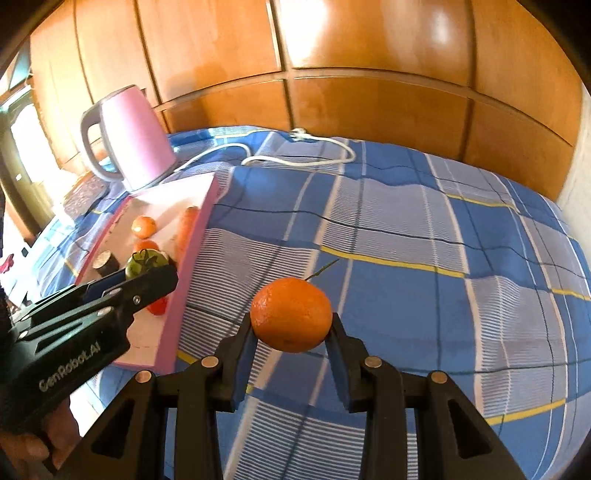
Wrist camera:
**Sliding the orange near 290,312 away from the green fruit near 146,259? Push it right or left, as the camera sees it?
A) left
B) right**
B

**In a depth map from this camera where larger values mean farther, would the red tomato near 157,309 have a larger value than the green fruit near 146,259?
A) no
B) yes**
B

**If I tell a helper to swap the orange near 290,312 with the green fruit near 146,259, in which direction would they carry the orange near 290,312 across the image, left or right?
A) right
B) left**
B

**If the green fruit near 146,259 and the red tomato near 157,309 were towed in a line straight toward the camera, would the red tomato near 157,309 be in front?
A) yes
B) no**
B

